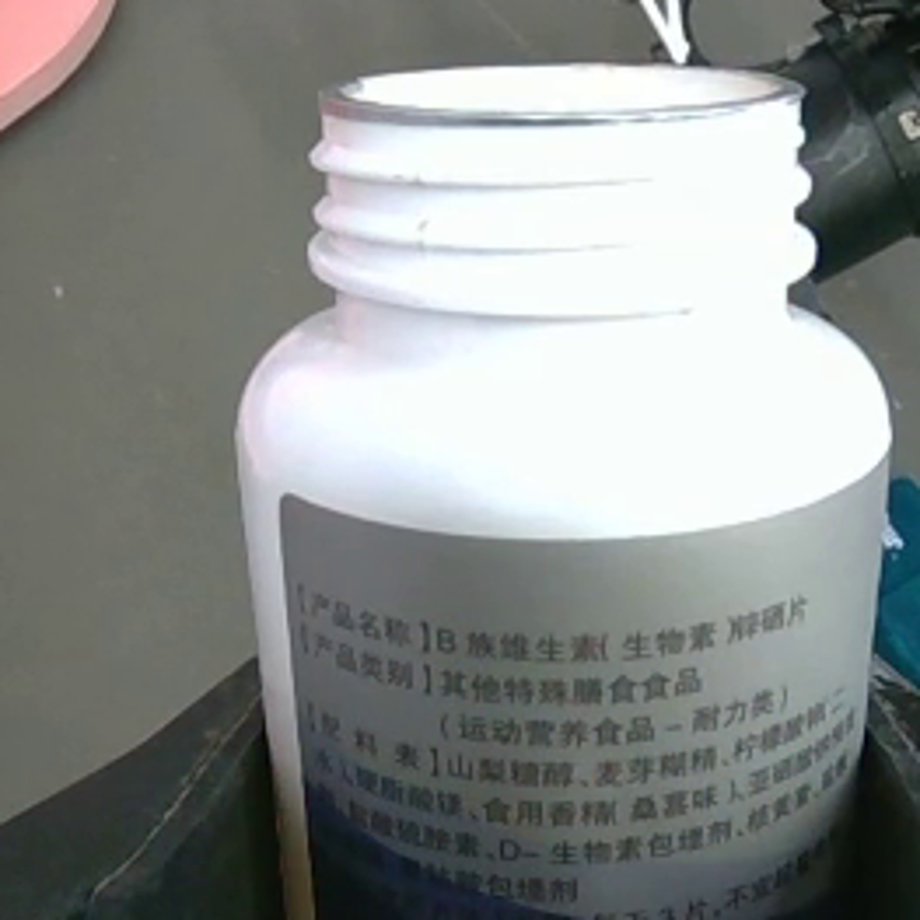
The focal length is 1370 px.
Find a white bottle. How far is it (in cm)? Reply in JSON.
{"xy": [561, 477], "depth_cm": 8.7}
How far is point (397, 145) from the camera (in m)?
0.087
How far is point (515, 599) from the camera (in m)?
0.088
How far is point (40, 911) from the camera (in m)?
0.077
